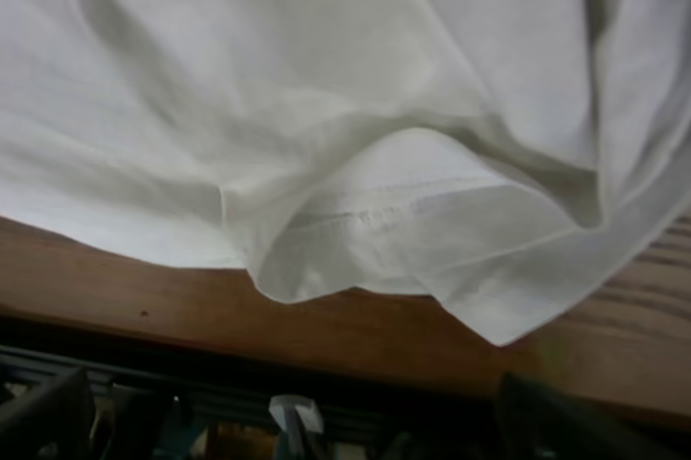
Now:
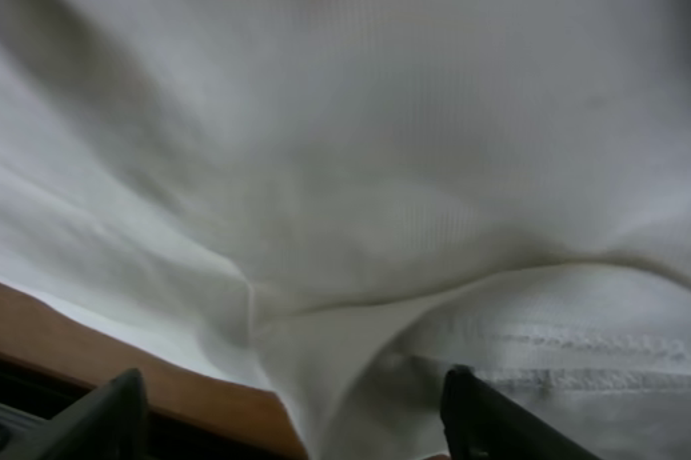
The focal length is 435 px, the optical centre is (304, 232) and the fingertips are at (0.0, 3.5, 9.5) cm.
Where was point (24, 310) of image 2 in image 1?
[44, 257]
